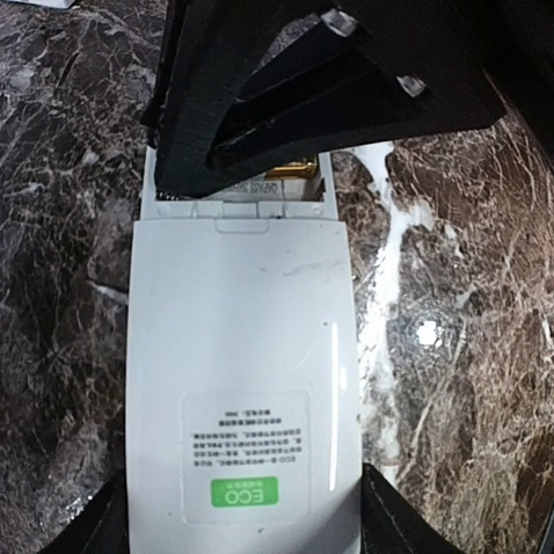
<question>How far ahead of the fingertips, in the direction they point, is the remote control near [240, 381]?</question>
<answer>roughly 7 millimeters</answer>
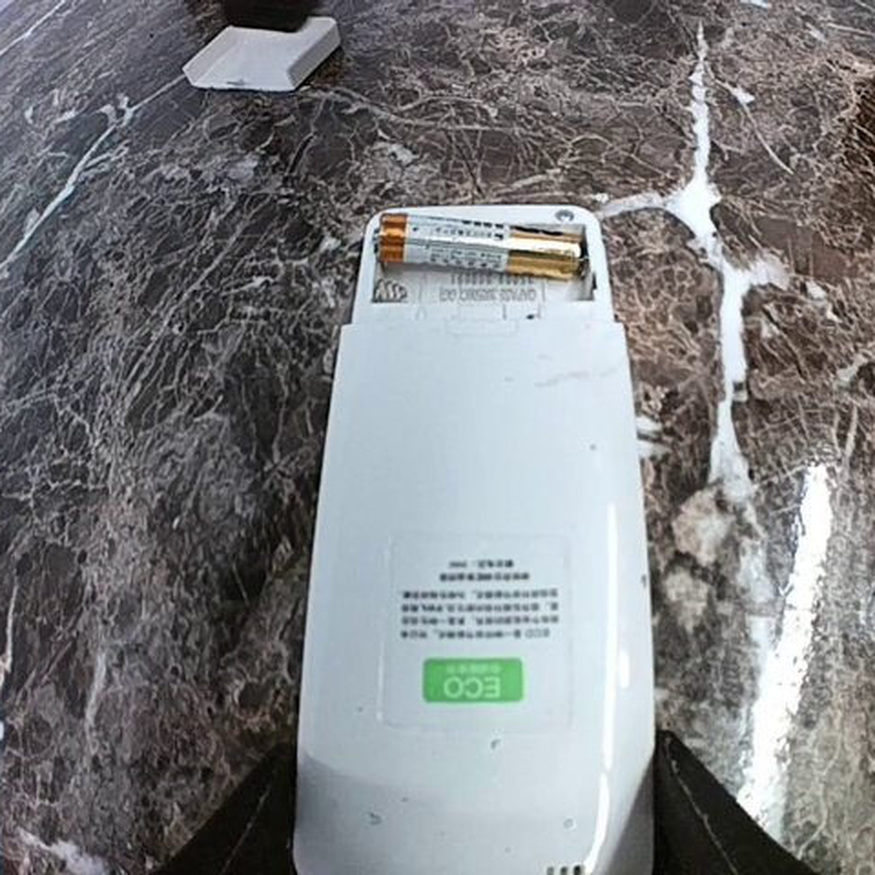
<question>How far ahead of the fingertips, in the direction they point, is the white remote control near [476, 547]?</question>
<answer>roughly 19 millimeters</answer>
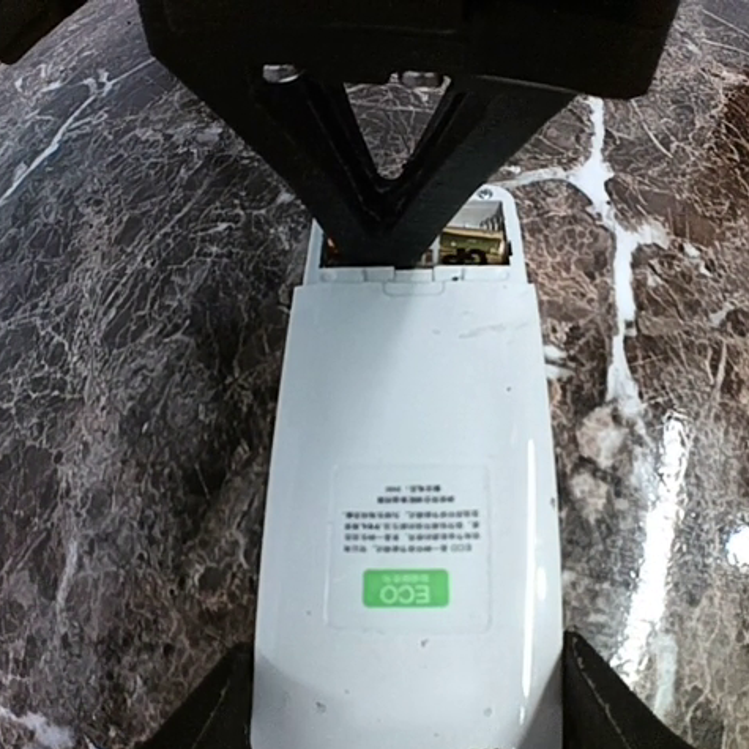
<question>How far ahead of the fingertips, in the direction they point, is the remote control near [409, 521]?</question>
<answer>roughly 13 millimeters</answer>
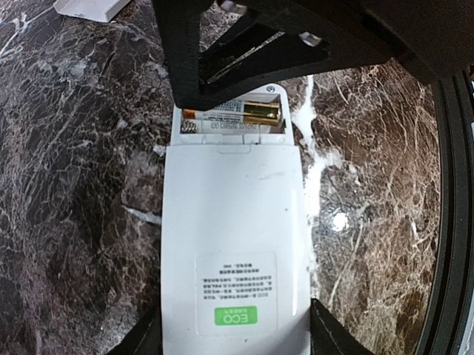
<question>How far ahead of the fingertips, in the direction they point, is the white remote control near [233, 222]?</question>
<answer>roughly 13 millimeters</answer>
